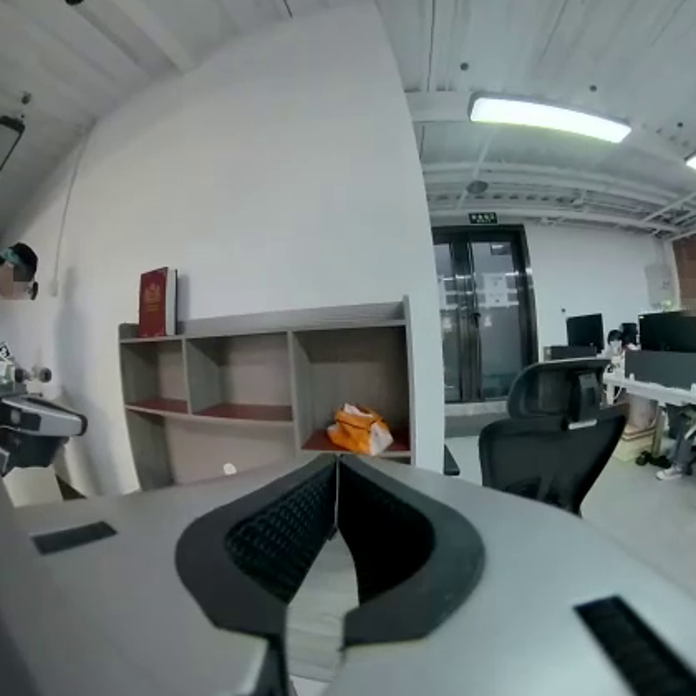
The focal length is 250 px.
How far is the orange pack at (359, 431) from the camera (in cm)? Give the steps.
True size ≈ 13.8 cm
Edge pixels: (334, 423), (392, 442)
Size in pixels = √((392 - 334)² + (442 - 423)²) = 61 px
Distance from the camera = focal length × true size / size in pixels = 250 × 13.8 / 61 = 56.6 cm
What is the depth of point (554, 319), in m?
2.826
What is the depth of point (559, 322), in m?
2.804
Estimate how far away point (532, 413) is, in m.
0.571
